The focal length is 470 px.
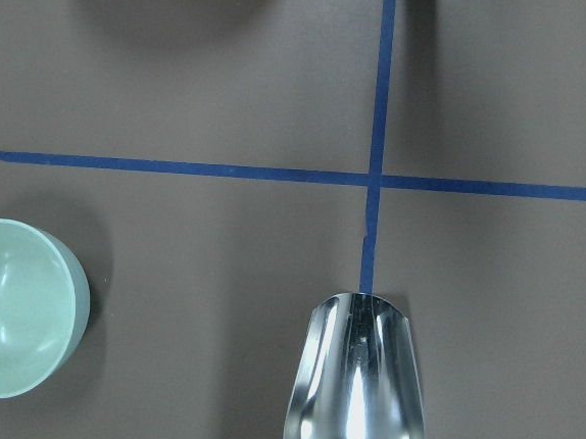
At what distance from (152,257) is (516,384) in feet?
0.99

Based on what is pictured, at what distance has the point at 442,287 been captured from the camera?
363 millimetres

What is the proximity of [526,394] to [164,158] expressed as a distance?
1.113 feet

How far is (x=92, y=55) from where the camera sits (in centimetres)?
42.1

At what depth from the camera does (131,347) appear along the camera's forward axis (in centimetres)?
40.1

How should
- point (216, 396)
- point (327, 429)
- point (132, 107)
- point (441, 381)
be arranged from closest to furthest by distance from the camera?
point (327, 429) → point (441, 381) → point (216, 396) → point (132, 107)

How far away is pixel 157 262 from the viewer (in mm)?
401

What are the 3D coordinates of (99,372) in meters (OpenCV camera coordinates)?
(-0.165, 0.130, 0.405)

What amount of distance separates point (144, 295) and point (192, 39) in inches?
8.84

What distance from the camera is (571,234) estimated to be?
1.149 ft

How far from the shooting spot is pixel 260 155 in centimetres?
39.1

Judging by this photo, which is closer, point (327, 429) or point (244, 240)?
point (327, 429)

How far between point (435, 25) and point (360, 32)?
0.06 metres

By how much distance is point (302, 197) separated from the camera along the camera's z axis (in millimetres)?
384

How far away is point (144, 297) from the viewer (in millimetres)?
402

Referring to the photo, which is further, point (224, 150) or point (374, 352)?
point (224, 150)

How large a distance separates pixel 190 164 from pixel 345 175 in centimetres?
13.2

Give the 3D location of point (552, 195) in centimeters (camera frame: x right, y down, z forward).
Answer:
(19.4, -1.8, 35.3)

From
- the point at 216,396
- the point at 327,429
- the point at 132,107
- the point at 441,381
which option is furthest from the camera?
the point at 132,107

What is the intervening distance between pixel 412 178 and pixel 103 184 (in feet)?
0.86

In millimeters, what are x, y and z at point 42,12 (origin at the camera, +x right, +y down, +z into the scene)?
(-233, -192, 432)

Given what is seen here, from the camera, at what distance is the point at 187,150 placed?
0.40 metres
